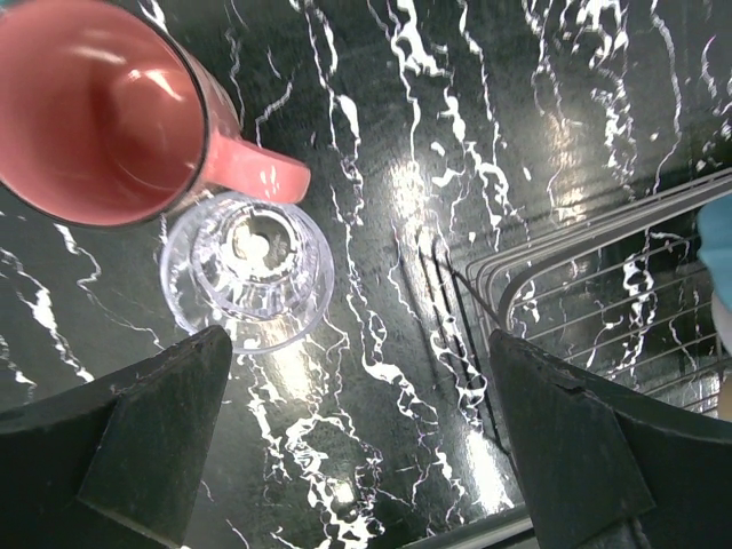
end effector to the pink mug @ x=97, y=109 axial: 15.4 cm
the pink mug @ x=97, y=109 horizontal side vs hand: Left
